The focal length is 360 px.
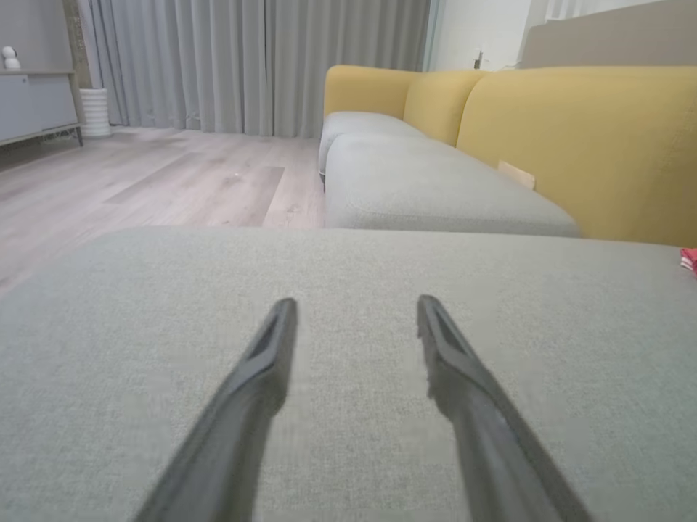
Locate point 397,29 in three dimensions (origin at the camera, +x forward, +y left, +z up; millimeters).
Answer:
(3389, -464, 2199)

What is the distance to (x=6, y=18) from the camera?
222.0 cm

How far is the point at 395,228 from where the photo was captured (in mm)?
738

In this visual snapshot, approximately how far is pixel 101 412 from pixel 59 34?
3.698 metres

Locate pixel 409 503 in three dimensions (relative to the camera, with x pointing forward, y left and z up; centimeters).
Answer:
(18.7, -3.4, -13.5)

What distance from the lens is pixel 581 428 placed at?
0.230 meters

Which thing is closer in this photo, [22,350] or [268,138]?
[22,350]

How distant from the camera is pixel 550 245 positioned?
50.7 cm

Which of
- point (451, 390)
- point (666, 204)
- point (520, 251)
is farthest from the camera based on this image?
point (666, 204)

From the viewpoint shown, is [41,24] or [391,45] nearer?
[41,24]

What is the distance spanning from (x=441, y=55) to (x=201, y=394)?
10.925 ft

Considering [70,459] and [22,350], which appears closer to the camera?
[70,459]

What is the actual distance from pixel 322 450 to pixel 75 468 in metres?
0.138

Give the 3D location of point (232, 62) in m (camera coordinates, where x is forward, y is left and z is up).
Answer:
(3.396, 1.091, 1.873)

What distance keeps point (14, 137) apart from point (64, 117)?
51.1 centimetres

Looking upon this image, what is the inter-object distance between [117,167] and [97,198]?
617 millimetres

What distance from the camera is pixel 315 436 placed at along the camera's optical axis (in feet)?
0.704

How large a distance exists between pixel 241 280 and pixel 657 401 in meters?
0.371

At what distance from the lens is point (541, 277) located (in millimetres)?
400

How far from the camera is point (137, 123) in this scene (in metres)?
3.581

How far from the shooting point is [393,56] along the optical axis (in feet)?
11.428

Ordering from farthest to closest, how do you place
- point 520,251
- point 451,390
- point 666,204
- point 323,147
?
point 323,147 → point 666,204 → point 520,251 → point 451,390

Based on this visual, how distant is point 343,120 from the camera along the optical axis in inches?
84.87
